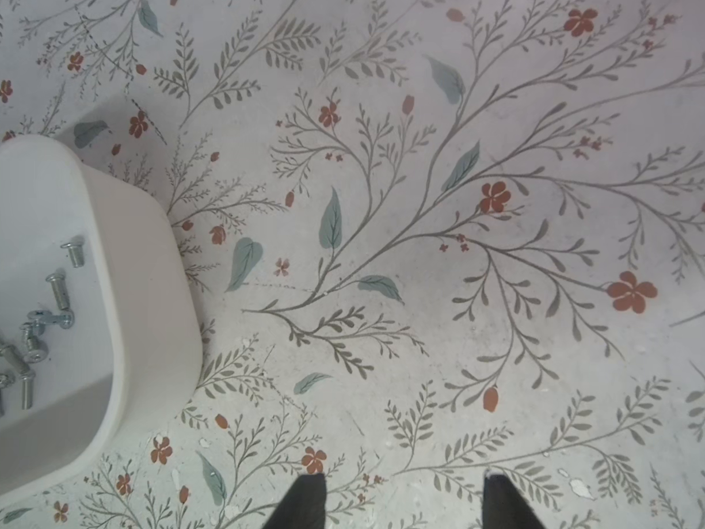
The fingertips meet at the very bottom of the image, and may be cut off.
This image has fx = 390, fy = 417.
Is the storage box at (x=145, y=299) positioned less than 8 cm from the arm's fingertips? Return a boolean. False
